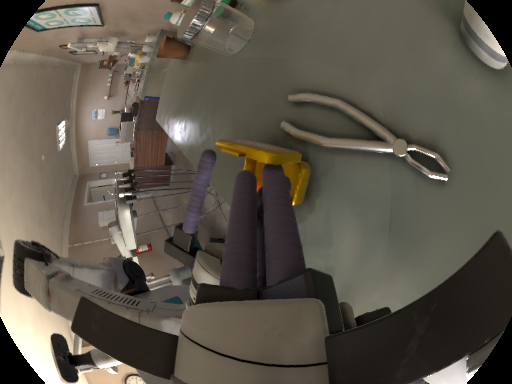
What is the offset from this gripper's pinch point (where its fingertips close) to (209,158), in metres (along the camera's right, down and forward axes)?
(-0.050, -0.021, 0.022)

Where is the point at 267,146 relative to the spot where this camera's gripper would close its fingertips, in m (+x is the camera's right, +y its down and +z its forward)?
(0.005, -0.026, 0.002)

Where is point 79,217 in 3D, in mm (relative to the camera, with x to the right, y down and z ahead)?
(-4266, 616, 2537)

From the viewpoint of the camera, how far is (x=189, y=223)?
173 mm

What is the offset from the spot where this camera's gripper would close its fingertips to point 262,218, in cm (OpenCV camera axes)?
(0.0, 2.9, -3.1)

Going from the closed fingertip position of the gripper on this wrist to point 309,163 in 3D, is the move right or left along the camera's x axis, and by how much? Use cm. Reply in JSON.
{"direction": "right", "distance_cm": 4.9}

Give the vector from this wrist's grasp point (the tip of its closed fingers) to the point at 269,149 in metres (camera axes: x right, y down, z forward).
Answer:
(0.006, -0.020, -0.012)

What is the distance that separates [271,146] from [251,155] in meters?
0.035

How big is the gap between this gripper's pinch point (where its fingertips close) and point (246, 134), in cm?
10.4

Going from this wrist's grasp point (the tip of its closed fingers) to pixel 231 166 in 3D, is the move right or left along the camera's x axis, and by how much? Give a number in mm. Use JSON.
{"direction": "left", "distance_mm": 41}

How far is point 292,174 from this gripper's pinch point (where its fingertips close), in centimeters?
5.0

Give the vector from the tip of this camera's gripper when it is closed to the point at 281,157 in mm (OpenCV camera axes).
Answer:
(13, -12, -23)

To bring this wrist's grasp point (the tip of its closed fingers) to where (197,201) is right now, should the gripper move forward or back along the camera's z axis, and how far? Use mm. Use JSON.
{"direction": "forward", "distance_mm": 30}

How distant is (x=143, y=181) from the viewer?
97.12 inches

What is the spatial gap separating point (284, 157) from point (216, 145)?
69 millimetres

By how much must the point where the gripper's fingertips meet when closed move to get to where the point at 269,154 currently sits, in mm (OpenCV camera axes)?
(4, -13, -27)

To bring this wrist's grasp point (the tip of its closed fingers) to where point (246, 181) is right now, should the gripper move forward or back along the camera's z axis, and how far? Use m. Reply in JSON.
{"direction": "back", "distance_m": 0.024}

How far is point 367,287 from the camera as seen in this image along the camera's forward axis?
0.128 meters

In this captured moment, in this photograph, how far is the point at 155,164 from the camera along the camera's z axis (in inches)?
97.61

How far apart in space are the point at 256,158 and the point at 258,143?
4.6 cm
